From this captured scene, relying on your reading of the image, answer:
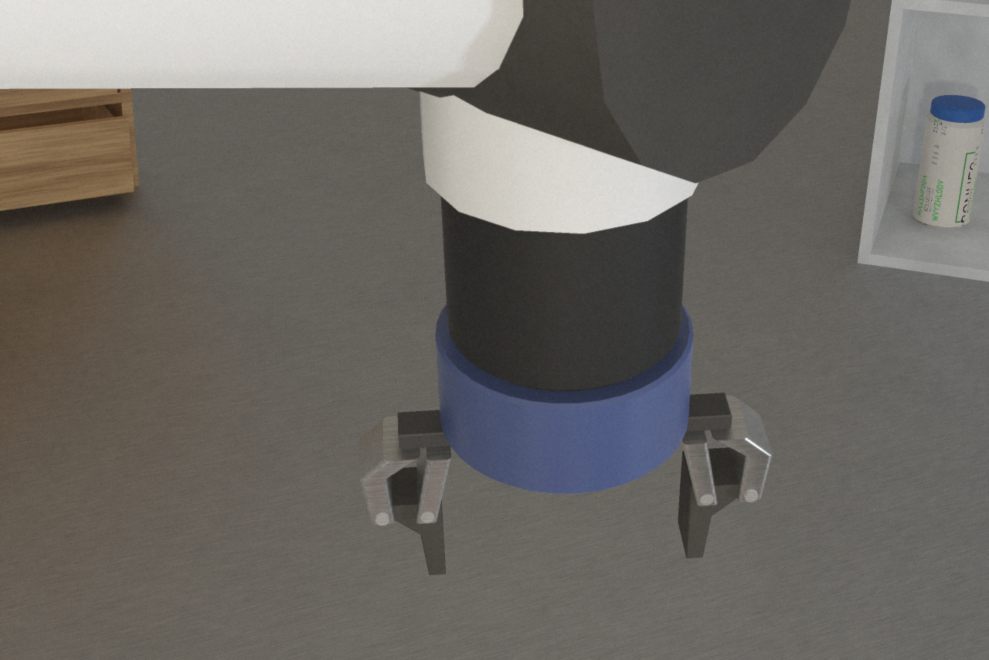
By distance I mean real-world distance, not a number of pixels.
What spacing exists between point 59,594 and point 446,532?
0.290m

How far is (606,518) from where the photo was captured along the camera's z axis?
1.238 meters

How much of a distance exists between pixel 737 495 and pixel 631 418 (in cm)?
7.7

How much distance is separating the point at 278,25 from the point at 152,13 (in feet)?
0.102

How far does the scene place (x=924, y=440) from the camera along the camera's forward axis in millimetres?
1362

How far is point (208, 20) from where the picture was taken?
0.312m

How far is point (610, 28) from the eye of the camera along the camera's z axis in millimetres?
355

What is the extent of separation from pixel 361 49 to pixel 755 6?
0.349 ft

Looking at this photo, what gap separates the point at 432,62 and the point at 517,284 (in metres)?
0.097

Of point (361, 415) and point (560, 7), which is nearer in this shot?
point (560, 7)

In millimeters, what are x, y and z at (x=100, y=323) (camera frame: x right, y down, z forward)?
(-384, -6, 1536)

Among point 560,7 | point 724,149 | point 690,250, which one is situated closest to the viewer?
point 560,7

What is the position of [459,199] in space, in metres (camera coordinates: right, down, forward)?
(-0.010, -0.036, 0.435)

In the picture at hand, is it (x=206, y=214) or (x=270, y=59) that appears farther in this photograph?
(x=206, y=214)

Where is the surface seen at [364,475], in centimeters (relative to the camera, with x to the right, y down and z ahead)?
(-4.3, 4.8, 51.4)

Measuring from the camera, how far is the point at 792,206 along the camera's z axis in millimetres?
1859

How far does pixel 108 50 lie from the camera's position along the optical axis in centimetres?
30.5

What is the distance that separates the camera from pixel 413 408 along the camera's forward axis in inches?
54.89

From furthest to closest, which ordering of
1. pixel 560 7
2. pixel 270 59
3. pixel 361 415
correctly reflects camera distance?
pixel 361 415, pixel 560 7, pixel 270 59

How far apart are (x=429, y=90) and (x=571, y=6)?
0.080m

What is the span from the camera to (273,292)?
5.282 ft

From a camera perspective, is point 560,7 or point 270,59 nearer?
point 270,59

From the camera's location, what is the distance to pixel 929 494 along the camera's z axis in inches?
50.46
